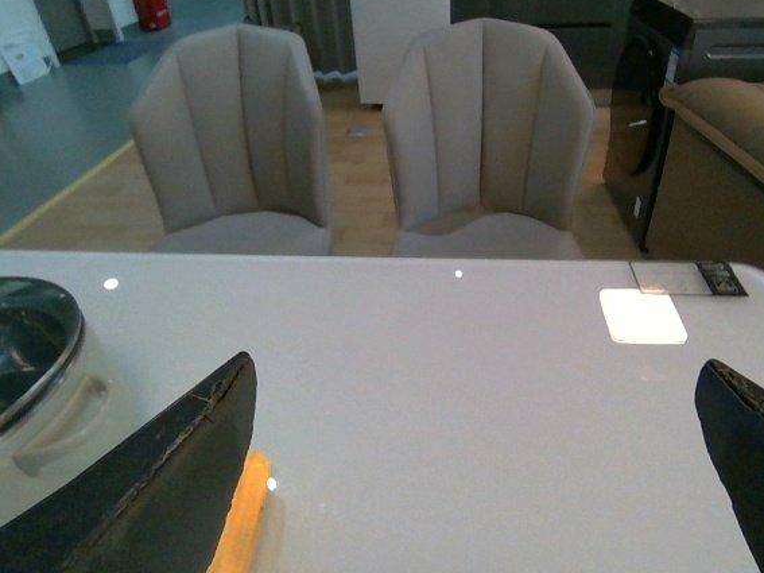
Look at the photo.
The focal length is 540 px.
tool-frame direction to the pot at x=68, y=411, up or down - down
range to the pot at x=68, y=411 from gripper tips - 15.3 in
